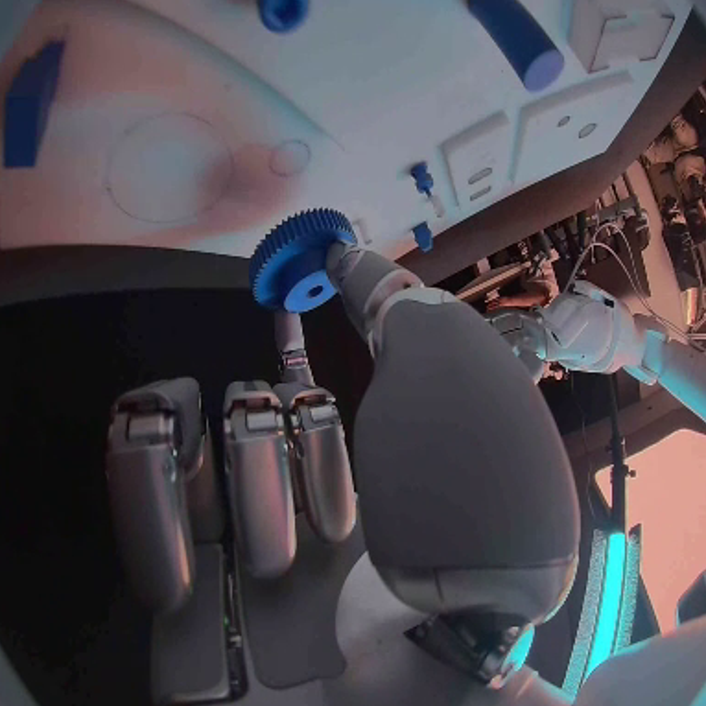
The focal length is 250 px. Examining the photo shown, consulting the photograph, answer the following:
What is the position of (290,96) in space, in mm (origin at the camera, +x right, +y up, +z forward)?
(-25, 81, 76)

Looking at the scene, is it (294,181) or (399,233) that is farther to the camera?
(399,233)

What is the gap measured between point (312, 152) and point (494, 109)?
0.414 feet

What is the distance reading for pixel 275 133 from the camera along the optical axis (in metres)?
0.101

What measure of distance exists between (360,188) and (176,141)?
128 millimetres

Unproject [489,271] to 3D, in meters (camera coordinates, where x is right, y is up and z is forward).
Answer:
(0.894, 0.431, 1.452)

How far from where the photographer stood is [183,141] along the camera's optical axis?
0.258 feet

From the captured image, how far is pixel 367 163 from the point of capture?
5.82 inches

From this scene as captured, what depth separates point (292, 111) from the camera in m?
0.093

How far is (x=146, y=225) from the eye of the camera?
0.107m

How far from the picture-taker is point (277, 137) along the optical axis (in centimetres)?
10.3

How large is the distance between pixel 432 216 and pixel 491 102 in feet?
0.469

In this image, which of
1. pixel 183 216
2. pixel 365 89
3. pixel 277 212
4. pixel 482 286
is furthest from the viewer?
pixel 482 286

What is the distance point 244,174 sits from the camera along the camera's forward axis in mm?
115

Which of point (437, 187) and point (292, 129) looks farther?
point (437, 187)

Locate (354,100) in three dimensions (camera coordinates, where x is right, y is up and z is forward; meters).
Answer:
(0.000, 0.091, 0.090)

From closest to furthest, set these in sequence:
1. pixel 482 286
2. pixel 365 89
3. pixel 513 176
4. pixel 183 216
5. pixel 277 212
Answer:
pixel 365 89, pixel 183 216, pixel 277 212, pixel 513 176, pixel 482 286

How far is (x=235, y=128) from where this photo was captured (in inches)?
3.44

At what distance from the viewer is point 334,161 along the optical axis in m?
0.136

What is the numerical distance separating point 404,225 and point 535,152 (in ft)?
0.495

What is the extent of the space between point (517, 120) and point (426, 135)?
8.0 centimetres

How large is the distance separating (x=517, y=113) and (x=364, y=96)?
0.426ft

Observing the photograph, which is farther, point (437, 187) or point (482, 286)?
point (482, 286)
